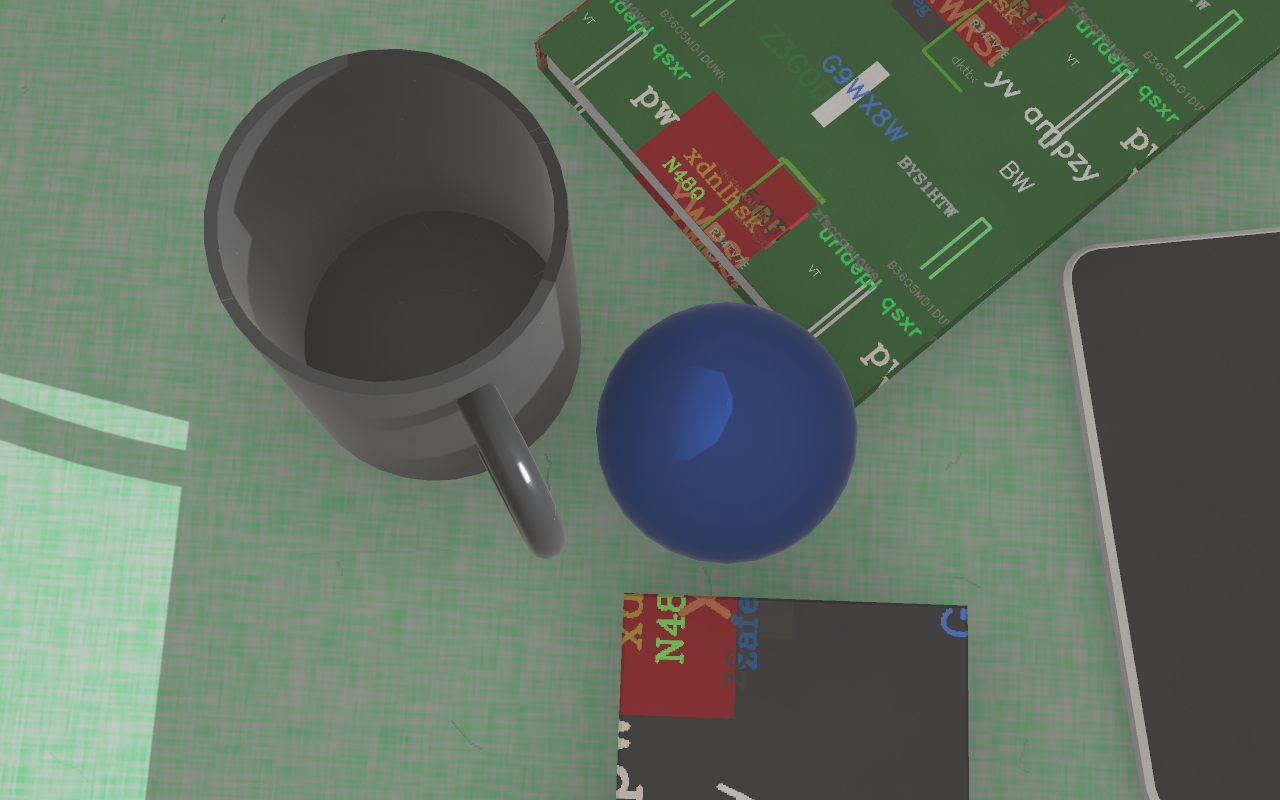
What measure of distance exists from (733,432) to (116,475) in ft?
0.584

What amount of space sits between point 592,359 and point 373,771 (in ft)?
0.414

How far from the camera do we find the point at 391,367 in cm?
45.9

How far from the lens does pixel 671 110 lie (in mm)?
460

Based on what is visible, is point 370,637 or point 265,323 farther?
point 370,637

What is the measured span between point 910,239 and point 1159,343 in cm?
7.5

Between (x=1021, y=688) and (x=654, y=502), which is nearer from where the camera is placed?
(x=654, y=502)

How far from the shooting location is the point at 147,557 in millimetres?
451

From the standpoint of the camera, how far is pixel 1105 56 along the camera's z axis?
1.525 ft

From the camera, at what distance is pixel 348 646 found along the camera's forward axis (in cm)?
44.6

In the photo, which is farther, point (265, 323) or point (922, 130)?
point (922, 130)

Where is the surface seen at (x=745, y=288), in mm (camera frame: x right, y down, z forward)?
(30, -31, 466)

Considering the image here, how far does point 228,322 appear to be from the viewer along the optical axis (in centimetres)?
46.6

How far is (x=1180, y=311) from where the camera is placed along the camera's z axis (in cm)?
46.0

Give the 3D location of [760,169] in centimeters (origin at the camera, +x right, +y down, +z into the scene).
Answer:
(3.3, -6.3, 45.7)

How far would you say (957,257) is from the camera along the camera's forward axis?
17.77 inches

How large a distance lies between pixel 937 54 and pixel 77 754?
30.1 cm
